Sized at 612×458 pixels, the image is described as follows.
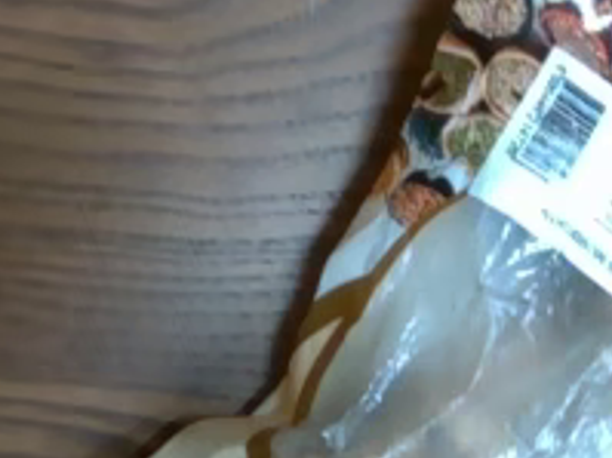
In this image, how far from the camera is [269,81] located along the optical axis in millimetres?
264

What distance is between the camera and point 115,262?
25.8 cm

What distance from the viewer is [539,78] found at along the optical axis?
22.5 centimetres

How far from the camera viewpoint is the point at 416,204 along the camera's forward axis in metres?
0.228

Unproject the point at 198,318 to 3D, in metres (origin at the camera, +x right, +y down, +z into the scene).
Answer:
(-0.028, 0.024, 0.260)

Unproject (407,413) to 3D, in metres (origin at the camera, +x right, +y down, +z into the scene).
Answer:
(0.022, 0.040, 0.216)

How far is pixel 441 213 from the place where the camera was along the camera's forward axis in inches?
8.76

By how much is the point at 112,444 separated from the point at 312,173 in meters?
0.088

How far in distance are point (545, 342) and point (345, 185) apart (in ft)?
0.238

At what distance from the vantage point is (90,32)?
0.258 metres

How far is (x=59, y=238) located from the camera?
256 millimetres

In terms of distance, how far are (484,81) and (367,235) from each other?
0.043 meters

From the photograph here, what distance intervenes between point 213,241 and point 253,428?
5.0 centimetres

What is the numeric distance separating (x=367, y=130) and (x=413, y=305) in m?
0.063

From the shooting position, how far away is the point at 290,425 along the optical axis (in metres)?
0.226

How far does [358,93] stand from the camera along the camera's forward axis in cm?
26.7

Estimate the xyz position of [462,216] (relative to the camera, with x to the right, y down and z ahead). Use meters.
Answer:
(0.034, -0.002, 0.222)
